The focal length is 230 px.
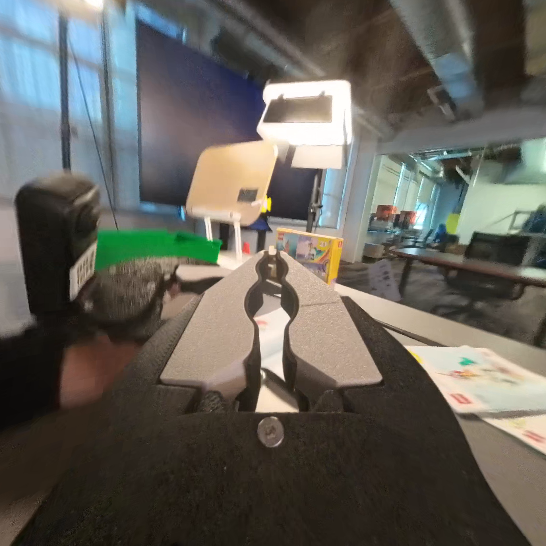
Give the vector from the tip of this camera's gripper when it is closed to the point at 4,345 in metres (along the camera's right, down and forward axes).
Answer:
(-0.188, 0.065, 0.008)

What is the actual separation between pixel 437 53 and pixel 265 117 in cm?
316.6

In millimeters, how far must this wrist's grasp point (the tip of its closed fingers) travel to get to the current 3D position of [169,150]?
1664

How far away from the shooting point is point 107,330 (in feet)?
0.51

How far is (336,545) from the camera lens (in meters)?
0.04

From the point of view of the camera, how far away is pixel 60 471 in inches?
6.06

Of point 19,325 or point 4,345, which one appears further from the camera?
point 19,325

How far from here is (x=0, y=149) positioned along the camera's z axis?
1959 millimetres

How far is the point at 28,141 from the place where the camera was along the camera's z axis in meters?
2.04

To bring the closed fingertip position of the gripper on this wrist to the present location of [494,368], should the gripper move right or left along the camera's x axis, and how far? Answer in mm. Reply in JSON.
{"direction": "right", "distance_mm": 310}

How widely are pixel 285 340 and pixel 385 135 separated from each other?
5.71 m

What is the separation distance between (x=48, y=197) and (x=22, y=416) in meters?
0.18

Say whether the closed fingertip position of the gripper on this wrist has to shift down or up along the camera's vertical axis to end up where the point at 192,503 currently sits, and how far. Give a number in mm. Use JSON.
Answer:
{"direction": "down", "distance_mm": 54}

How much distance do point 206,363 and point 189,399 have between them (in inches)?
0.43

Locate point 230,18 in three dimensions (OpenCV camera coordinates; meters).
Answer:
(-0.417, -2.516, 2.264)

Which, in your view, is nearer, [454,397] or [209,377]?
[209,377]

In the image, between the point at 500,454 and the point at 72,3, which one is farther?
the point at 72,3

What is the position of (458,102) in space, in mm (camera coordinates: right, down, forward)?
(2661, -2449, 3285)

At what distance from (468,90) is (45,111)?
4.78 metres

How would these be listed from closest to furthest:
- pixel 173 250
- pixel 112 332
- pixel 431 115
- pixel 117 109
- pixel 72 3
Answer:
1. pixel 112 332
2. pixel 173 250
3. pixel 72 3
4. pixel 117 109
5. pixel 431 115

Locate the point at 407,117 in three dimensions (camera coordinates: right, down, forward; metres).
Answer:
(2.663, -3.091, 4.539)

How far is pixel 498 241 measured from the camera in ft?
7.96

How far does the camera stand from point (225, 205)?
69.2cm

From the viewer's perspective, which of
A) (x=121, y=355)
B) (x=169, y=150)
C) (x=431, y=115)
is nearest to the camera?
(x=121, y=355)

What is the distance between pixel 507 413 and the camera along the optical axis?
0.797ft

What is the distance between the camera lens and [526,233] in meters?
4.25

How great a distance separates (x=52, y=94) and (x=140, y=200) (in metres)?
1.74
